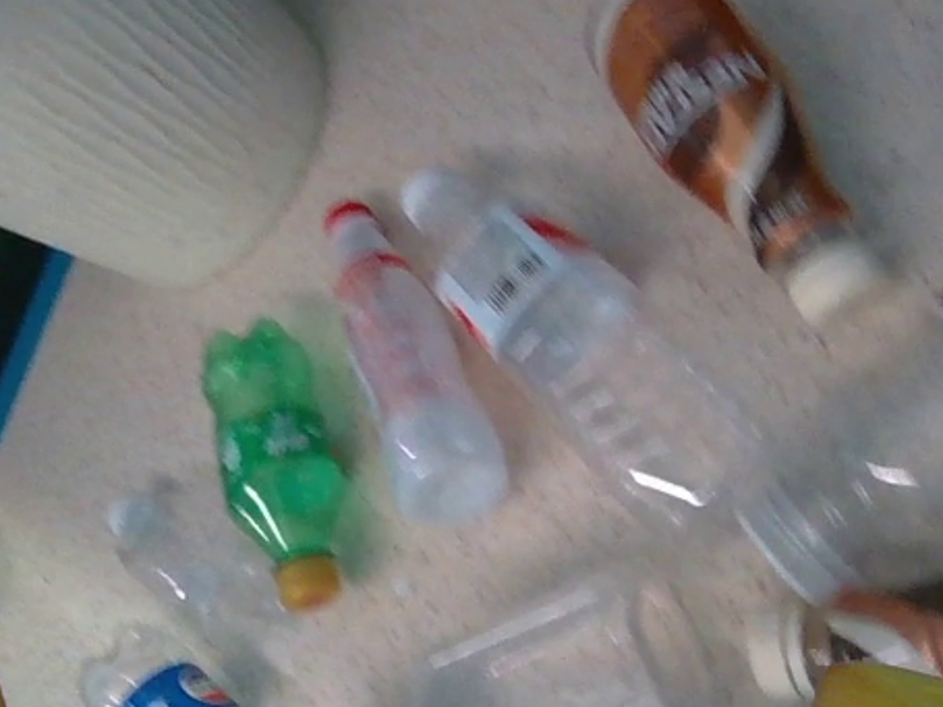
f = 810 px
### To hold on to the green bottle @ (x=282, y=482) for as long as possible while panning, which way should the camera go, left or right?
left

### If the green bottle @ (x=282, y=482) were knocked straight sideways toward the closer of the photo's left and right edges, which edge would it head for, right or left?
left

